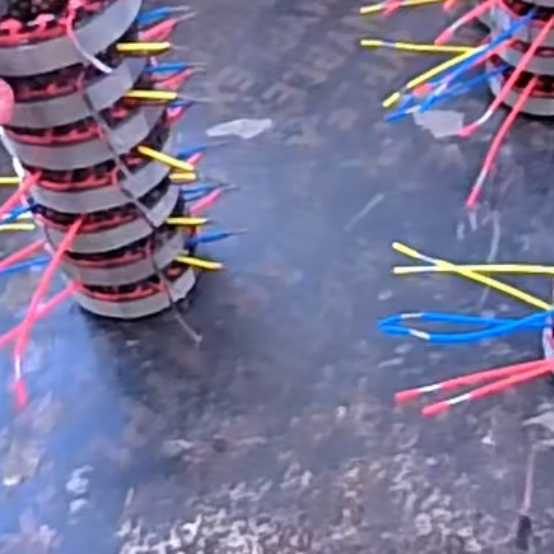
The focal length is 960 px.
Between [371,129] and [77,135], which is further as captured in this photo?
[371,129]

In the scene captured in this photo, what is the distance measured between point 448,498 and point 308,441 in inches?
3.26

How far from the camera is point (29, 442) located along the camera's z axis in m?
0.558

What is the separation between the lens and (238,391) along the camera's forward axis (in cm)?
56.8

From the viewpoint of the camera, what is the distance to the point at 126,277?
0.561m

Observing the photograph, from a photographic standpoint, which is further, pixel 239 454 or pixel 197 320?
pixel 197 320

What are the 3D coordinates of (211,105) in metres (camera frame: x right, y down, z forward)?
(-0.049, -0.129, 0.715)

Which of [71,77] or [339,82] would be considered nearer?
[71,77]

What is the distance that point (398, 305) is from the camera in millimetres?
590

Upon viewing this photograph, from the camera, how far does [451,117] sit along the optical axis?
68.1 cm

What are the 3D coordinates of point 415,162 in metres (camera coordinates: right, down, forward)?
(0.097, -0.080, 0.663)

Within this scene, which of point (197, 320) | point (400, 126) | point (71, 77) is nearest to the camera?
point (71, 77)

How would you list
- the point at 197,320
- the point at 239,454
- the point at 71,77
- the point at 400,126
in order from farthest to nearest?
the point at 400,126, the point at 197,320, the point at 239,454, the point at 71,77

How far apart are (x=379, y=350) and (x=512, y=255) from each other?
4.31 inches

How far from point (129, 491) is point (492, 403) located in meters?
0.205

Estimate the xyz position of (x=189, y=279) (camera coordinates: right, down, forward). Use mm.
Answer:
(-54, 1, 607)

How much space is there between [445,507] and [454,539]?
1.7cm

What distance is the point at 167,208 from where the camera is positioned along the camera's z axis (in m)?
0.551

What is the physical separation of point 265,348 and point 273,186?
13.1 centimetres

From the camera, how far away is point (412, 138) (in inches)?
26.63

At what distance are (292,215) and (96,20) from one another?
24.9cm

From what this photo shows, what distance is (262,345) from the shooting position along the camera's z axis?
0.584 metres

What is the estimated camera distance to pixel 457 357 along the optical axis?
1.857 ft
